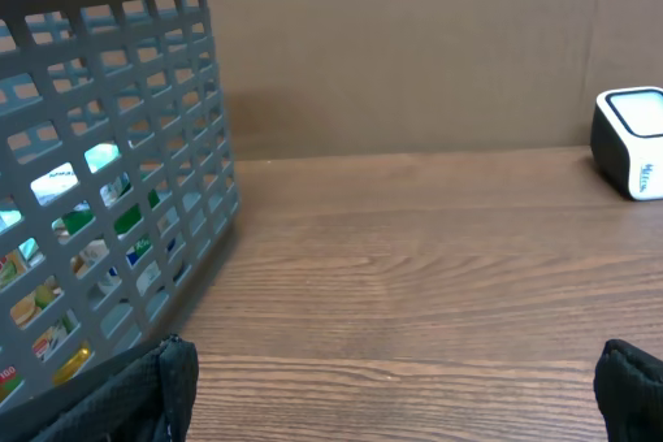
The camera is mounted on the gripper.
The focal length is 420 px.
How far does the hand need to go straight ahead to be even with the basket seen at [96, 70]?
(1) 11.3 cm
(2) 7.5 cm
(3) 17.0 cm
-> (3) 17.0 cm
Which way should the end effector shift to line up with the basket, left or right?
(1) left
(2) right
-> (1) left
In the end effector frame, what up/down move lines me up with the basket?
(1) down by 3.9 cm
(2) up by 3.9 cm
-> (2) up by 3.9 cm
